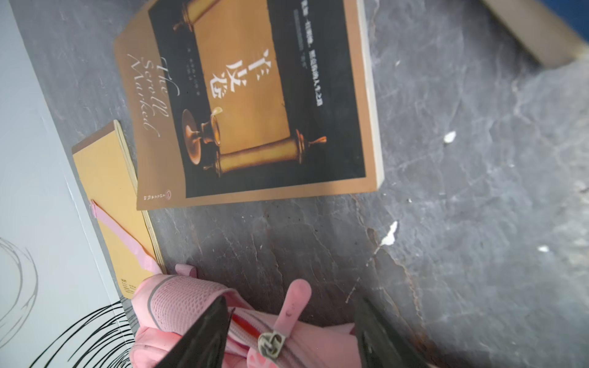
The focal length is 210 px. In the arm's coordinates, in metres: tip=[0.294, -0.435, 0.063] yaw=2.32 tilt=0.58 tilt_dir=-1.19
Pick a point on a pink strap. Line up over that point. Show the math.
Pink strap: at (148, 263)
Where the gripper would land: (332, 248)
Error right in the image: about -0.253 m
Error up in the image: about -0.093 m
Image right, in the arm's axes = (cos(yaw), sin(yaw)) = (cos(2.32), sin(2.32)) = (-0.681, 0.732)
Image up, in the arm's axes = (-sin(yaw), cos(yaw)) = (-0.732, -0.681)
Move = error right * image right + error up * image up = -0.253 * (-0.681, 0.732) + (-0.093) * (-0.732, -0.681) = (0.240, -0.122) m
New position = tip + move = (0.294, -0.435) + (0.240, -0.122) = (0.534, -0.557) m
Distance to move = sqrt(0.240^2 + (-0.122)^2) = 0.269 m
Already lined up (within 0.02 m)? 0.269 >= 0.02, so no
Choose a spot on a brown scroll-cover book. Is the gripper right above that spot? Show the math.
Brown scroll-cover book: at (248, 83)
Where the gripper would land: (332, 248)
Error right in the image: about -0.050 m
Error up in the image: about 0.097 m
Image right, in the arm's axes = (cos(yaw), sin(yaw)) = (cos(2.32), sin(2.32)) = (-0.681, 0.732)
Image up, in the arm's axes = (-sin(yaw), cos(yaw)) = (-0.732, -0.681)
Move = error right * image right + error up * image up = -0.050 * (-0.681, 0.732) + 0.097 * (-0.732, -0.681) = (-0.037, -0.103) m
New position = tip + move = (0.294, -0.435) + (-0.037, -0.103) = (0.257, -0.538) m
Distance to move = sqrt((-0.037)^2 + (-0.103)^2) = 0.109 m
Lined up (within 0.02 m)? 0.109 >= 0.02, so no
